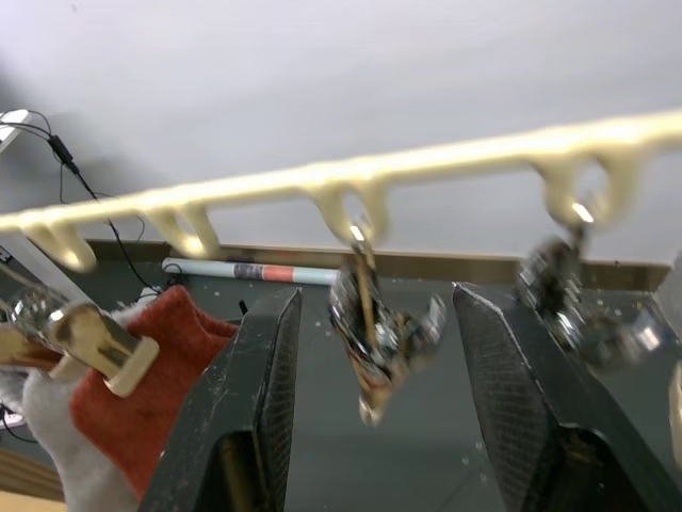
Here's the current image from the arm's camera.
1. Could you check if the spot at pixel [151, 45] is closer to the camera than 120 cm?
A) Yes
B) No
A
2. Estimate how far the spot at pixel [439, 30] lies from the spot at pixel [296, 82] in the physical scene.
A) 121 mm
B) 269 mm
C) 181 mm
B
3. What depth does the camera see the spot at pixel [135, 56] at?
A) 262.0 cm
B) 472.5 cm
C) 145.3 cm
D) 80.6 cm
D
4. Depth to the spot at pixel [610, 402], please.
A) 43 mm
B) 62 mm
B
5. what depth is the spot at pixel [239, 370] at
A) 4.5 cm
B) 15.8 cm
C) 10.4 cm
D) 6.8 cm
D
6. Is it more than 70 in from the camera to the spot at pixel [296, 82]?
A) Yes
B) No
B
